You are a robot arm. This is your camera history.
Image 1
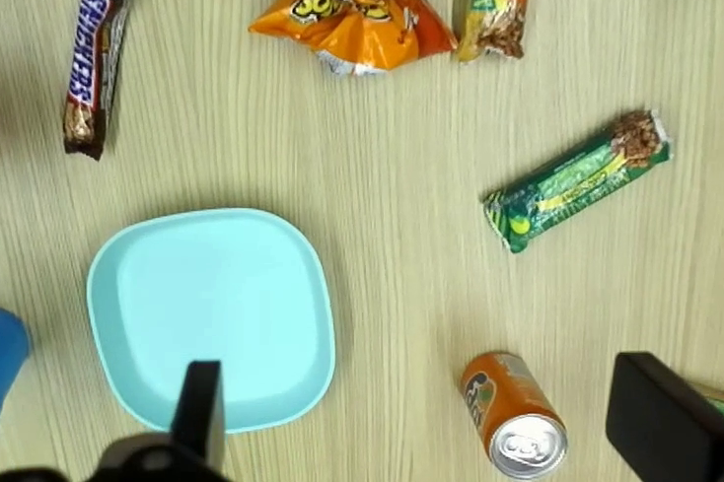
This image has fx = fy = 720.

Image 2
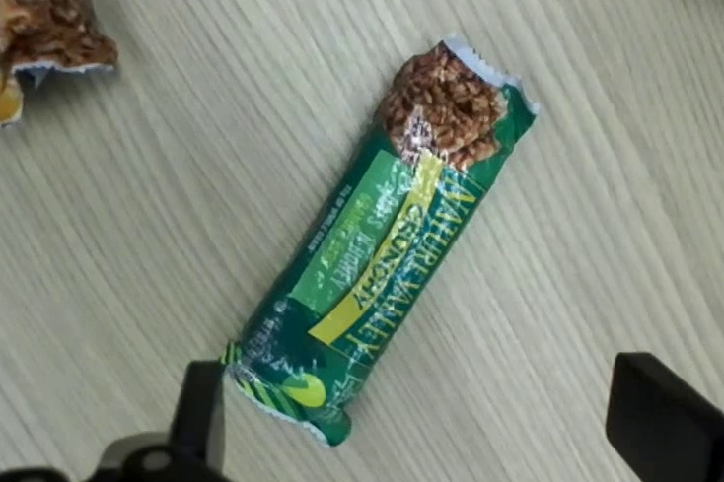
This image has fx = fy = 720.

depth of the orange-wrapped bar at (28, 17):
20.6 cm
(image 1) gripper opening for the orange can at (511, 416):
5.5 cm
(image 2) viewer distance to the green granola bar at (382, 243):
21.9 cm
